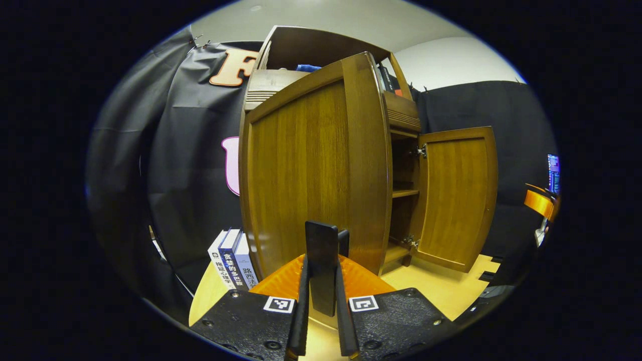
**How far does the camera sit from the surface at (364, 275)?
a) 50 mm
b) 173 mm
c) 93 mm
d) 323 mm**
c

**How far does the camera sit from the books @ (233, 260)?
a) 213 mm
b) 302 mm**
b

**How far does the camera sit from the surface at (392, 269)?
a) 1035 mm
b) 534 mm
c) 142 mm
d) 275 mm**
b

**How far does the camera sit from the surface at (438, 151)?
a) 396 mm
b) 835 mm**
a

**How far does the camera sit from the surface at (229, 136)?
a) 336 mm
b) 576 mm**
b

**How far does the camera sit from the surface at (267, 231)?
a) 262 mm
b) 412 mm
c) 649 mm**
a

